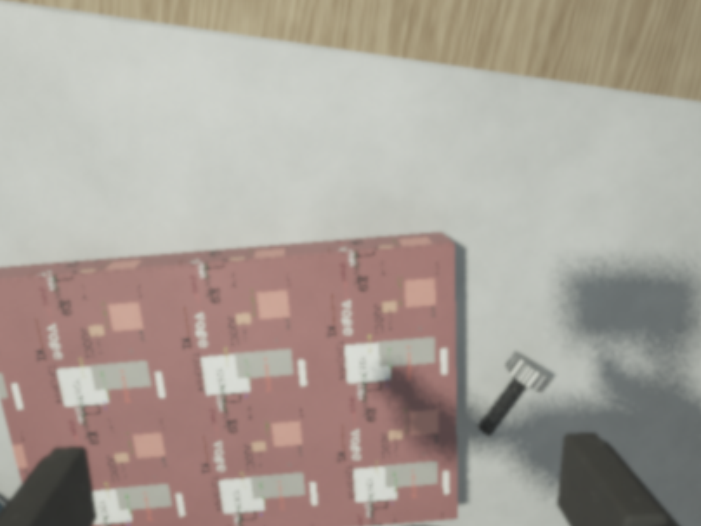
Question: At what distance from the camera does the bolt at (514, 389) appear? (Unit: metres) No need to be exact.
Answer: 0.31 m

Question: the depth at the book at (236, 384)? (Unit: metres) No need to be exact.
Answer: 0.29 m

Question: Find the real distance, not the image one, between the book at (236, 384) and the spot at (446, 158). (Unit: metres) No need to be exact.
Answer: 0.16 m

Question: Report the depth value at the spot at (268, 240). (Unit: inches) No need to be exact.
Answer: 11 in

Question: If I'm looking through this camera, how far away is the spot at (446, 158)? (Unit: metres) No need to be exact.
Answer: 0.29 m

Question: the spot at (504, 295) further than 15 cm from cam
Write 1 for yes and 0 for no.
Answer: 1

